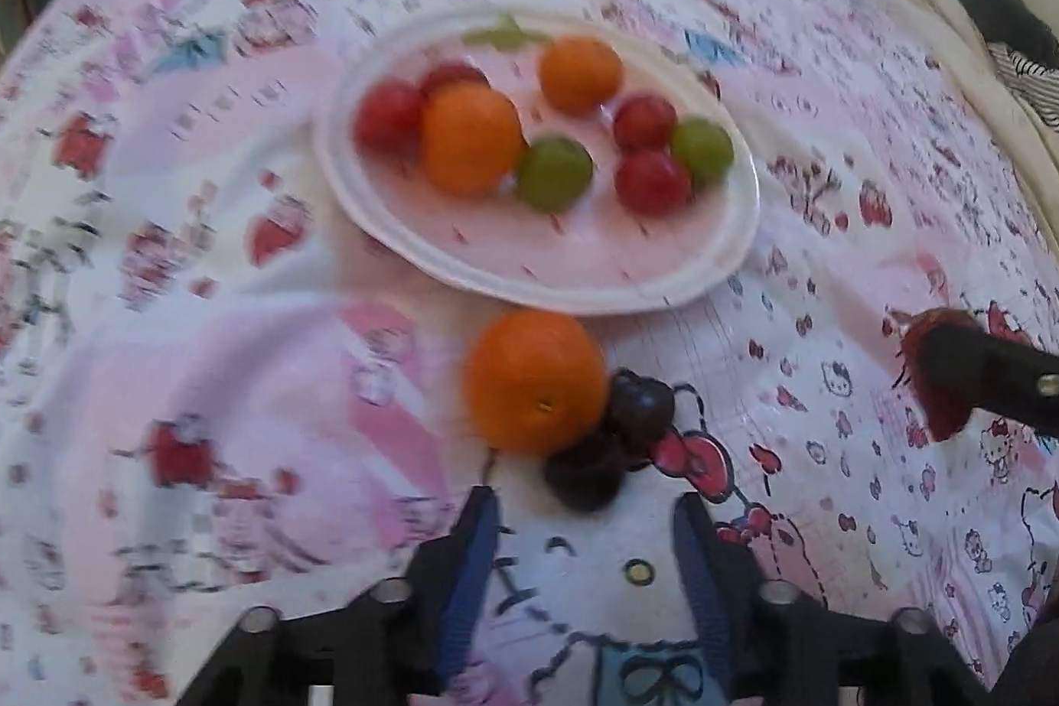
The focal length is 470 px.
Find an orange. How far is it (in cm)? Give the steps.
Position in the image: (536, 386)
Endpoints: (463, 382), (607, 382)
Size in pixels = 607 − 463 = 144 px
Actual size ≈ 4.1 cm
Depth = focal length × actual size / size in pixels = 470 × 4.1 / 144 = 13.4 cm
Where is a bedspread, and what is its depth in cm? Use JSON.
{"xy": [217, 411], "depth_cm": 11.1}
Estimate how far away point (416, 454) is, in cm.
13.6
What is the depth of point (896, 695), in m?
0.050
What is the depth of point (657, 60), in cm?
21.9
